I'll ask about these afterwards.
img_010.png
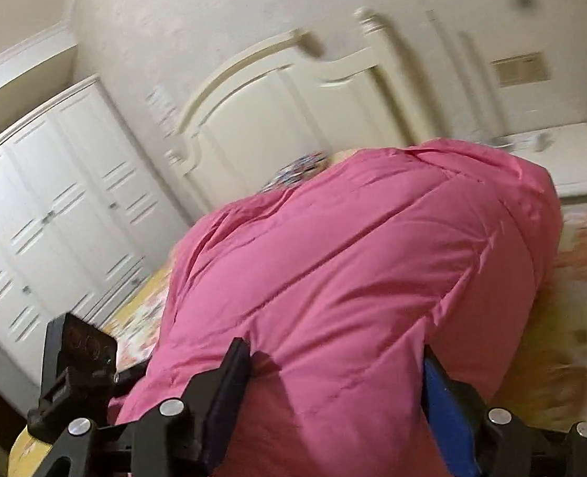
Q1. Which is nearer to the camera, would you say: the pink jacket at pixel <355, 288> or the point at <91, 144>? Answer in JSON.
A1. {"result": "pink jacket at pixel <355, 288>"}

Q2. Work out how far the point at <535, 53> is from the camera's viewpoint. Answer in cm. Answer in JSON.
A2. {"result_cm": 64.2}

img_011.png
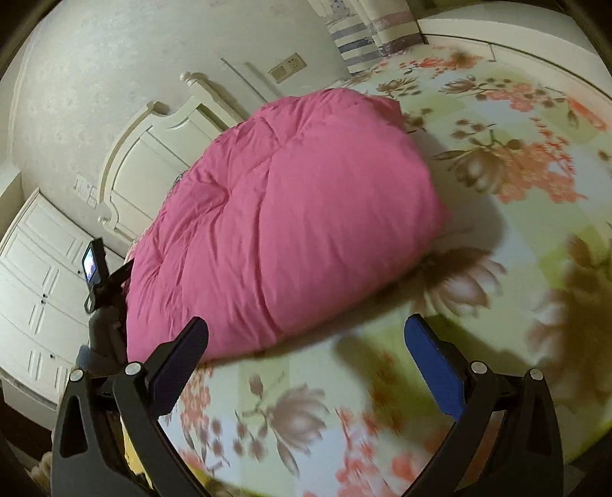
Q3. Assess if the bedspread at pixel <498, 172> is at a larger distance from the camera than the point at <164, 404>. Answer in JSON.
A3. {"result": true}

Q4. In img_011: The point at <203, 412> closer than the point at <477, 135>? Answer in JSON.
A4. {"result": false}

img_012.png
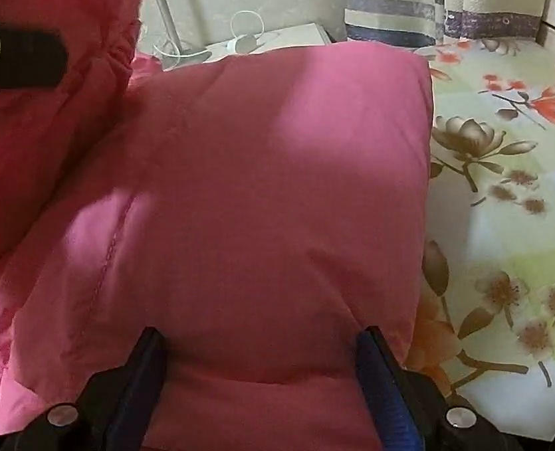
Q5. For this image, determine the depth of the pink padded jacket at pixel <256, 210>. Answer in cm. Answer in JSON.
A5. {"result_cm": 12.6}

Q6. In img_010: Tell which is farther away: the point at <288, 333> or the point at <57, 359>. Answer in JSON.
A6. {"result": "point at <57, 359>"}

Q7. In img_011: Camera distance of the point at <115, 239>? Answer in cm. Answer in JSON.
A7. {"result_cm": 174.9}

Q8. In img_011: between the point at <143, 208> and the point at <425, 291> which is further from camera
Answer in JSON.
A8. {"result": "point at <143, 208>"}

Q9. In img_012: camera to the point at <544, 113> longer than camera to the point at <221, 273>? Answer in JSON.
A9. {"result": true}

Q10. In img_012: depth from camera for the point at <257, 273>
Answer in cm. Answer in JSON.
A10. {"result_cm": 11.6}

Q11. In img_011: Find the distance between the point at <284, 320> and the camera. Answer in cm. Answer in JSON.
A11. {"result_cm": 12.9}

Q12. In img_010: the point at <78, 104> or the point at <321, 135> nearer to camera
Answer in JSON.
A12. {"result": "point at <321, 135>"}

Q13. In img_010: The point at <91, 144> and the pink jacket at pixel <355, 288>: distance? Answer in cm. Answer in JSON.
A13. {"result_cm": 252.7}

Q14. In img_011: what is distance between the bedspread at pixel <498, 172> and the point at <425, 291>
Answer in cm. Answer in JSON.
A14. {"result_cm": 10.3}

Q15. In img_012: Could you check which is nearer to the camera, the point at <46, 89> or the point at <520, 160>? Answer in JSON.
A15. {"result": "point at <46, 89>"}

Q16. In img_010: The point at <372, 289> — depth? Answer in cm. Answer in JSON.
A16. {"result_cm": 11.3}

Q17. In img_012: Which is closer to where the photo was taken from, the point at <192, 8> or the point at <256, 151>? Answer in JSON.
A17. {"result": "point at <256, 151>"}

